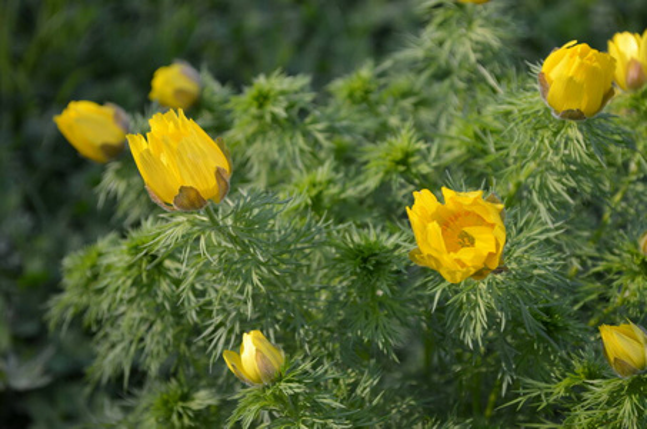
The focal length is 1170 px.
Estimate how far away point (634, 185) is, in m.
0.564
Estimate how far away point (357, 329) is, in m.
0.505
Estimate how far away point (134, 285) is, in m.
0.531
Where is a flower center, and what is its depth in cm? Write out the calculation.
Location: (459, 230)
Opposite edges: (446, 246), (473, 213)
Apparent size = √((473 − 446)² + (246 − 213)²) = 43 px
Real size ≈ 1.7 cm
Distance = focal length × real size / apparent size = 1170 × 1.7 / 43 = 46.3 cm
